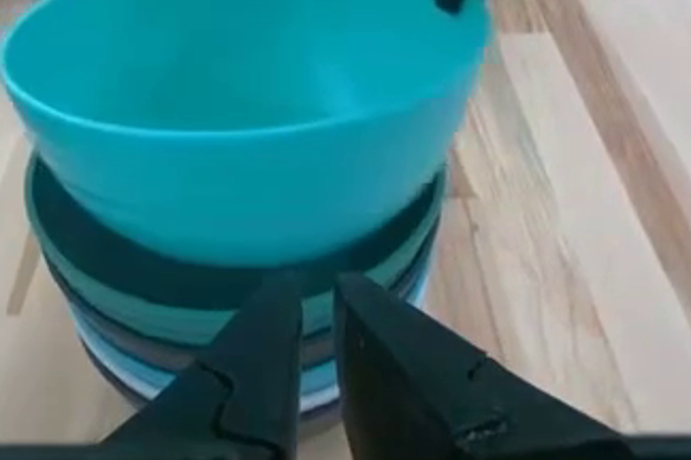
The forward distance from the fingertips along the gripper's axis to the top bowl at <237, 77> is 18.8cm.
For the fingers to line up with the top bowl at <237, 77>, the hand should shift 1.5cm to the left.
